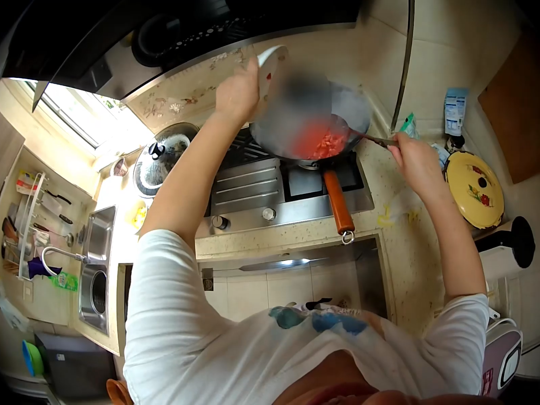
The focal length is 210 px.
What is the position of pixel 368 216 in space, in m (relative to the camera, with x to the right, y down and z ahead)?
(0.284, 0.040, 0.552)

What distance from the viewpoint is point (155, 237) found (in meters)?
0.23

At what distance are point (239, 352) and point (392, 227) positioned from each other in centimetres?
53.0

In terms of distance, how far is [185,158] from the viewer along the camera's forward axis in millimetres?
277

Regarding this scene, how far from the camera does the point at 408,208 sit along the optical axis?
1.675 feet

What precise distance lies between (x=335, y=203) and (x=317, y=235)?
0.23 metres

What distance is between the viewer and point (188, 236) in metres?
0.27

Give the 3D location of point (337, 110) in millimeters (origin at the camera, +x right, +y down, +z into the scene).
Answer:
(172, -240, 482)

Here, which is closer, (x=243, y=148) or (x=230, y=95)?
(x=230, y=95)

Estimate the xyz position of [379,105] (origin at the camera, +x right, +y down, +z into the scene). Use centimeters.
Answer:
(39.0, -35.1, 61.0)

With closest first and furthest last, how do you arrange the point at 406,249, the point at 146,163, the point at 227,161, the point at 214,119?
the point at 214,119, the point at 406,249, the point at 146,163, the point at 227,161

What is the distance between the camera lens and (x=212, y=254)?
62.5cm

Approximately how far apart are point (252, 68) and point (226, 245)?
1.642 ft

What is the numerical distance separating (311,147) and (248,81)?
1.014 ft

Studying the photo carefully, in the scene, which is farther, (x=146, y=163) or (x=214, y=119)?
(x=146, y=163)

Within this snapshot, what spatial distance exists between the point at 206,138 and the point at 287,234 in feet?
1.27

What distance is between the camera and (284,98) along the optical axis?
65.7cm

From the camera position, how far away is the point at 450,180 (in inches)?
15.47

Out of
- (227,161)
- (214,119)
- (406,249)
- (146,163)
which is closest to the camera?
(214,119)

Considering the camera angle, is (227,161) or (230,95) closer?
(230,95)

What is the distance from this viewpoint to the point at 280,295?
4.221ft

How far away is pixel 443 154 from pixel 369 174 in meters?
0.32

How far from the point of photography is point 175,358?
128 millimetres
